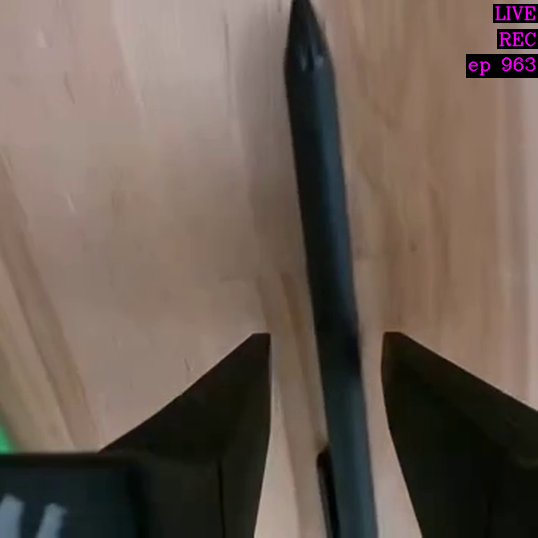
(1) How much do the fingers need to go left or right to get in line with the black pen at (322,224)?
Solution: 0.1 inches left
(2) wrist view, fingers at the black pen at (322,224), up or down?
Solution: up
